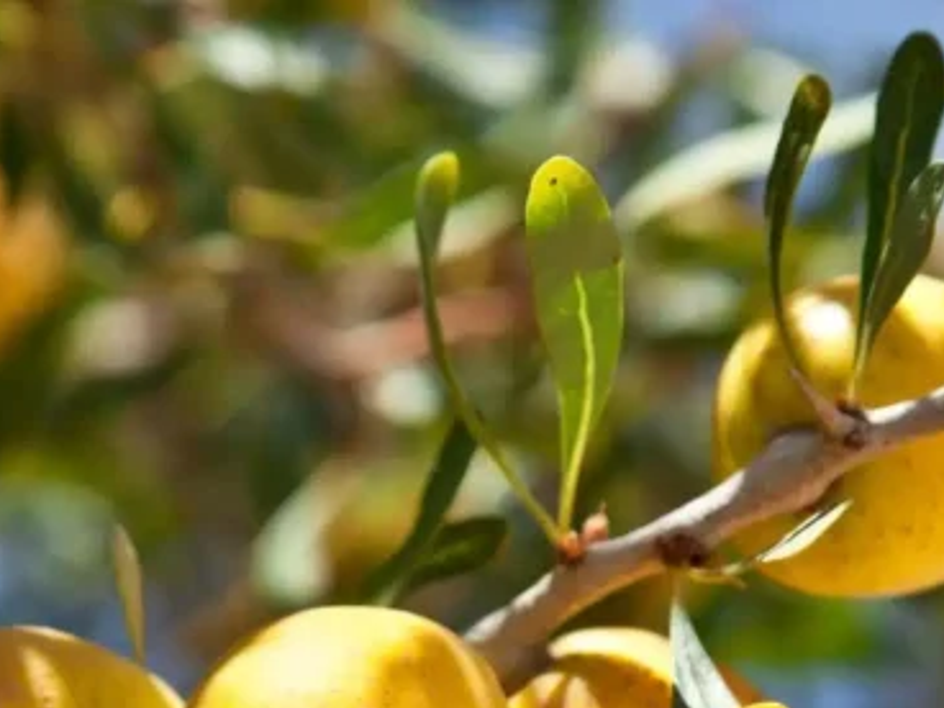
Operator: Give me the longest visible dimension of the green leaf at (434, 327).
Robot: ~1.1 in.
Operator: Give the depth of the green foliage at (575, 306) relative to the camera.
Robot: ~8.5 in.
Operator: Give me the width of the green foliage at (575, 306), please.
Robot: ~0.2 in.
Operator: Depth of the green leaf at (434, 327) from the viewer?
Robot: ~8.6 in.
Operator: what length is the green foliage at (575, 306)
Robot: ~1.0 in.
